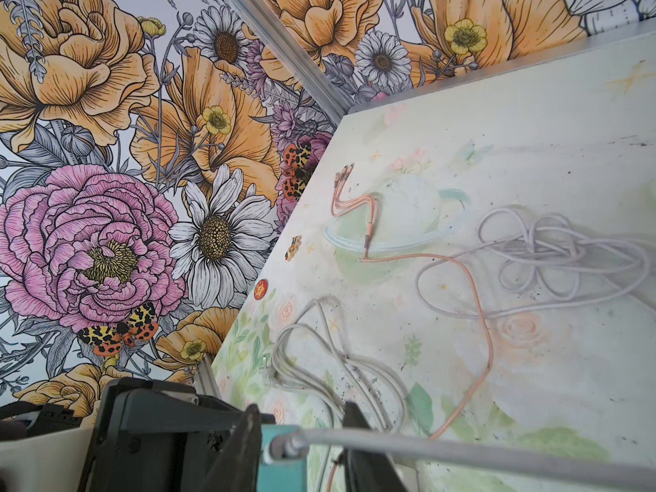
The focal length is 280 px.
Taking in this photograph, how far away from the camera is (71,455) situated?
0.124 meters

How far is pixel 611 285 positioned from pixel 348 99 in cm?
66.6

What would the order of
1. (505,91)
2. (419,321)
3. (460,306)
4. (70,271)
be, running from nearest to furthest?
(460,306) → (419,321) → (505,91) → (70,271)

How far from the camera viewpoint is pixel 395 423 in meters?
0.308

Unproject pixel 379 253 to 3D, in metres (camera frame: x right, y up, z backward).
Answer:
(0.078, -0.013, -0.452)

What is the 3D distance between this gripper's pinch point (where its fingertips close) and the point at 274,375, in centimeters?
42.7

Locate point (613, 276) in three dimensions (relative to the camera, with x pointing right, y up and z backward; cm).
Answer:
(24.1, -2.5, -26.1)

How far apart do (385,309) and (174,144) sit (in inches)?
21.42

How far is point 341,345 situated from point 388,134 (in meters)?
0.395

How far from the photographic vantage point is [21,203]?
454 millimetres

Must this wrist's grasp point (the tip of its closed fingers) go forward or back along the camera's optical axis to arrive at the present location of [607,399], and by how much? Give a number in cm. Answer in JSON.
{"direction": "forward", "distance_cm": 13.9}

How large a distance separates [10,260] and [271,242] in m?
0.533

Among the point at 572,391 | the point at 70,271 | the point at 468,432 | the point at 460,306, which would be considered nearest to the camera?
the point at 572,391

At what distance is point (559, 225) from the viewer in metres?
0.305

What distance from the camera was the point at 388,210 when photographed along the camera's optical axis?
48.1 cm

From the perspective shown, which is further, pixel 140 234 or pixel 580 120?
pixel 140 234

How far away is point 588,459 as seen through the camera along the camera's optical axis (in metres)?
0.220

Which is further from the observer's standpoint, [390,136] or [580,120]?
[390,136]

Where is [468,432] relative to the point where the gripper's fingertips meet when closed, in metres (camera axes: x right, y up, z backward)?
(0.145, -0.114, -0.182)

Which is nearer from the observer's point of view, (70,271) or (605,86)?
(605,86)

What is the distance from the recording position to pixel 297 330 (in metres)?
0.502

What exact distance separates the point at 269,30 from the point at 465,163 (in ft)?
1.732

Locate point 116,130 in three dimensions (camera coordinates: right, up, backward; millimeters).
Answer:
(-425, 215, -519)

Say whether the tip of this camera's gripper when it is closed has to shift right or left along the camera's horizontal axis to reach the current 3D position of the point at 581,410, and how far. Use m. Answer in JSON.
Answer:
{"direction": "right", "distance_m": 0.210}

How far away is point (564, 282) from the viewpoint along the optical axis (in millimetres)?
280

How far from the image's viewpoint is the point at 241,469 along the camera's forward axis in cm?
6.1

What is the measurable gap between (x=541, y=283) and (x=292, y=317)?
37.7cm
